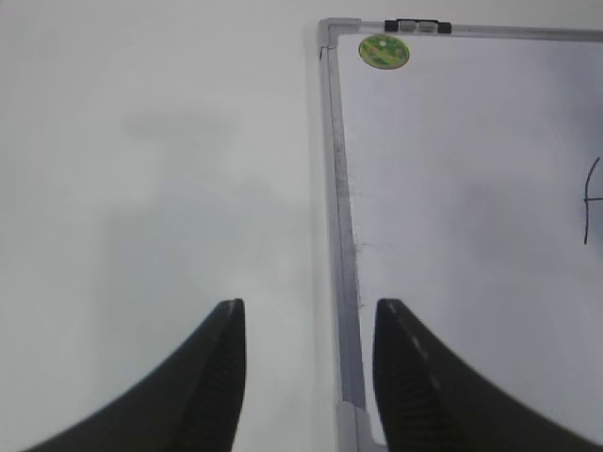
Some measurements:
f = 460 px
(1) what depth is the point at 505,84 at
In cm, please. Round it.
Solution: approximately 49 centimeters
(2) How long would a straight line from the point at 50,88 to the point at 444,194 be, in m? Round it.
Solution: approximately 0.38 meters
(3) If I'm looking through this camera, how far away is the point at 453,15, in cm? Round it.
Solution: approximately 54 centimeters
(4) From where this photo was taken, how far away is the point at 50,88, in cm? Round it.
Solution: approximately 45 centimeters
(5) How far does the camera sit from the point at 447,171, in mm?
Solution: approximately 425 millimeters
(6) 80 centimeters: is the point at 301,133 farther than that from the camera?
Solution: no
